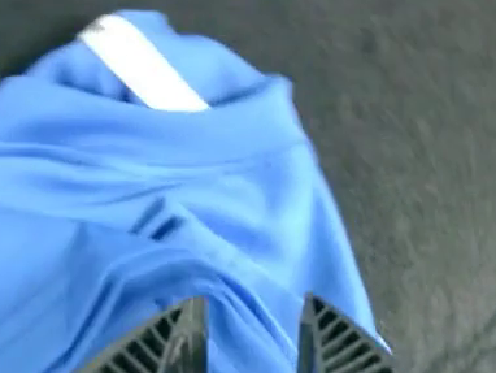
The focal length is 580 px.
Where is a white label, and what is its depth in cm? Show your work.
Location: (144, 61)
Opposite edges: (127, 86), (162, 53)
Span in pixels = sqrt((162 - 127)^2 + (86 - 53)^2) = 48 px
Actual span: about 1.5 cm
Depth = focal length * actual span / span in pixels = 580 * 1.5 / 48 = 18.1 cm
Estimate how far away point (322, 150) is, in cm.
18.0
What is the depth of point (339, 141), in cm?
18.0
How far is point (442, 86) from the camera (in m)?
0.186
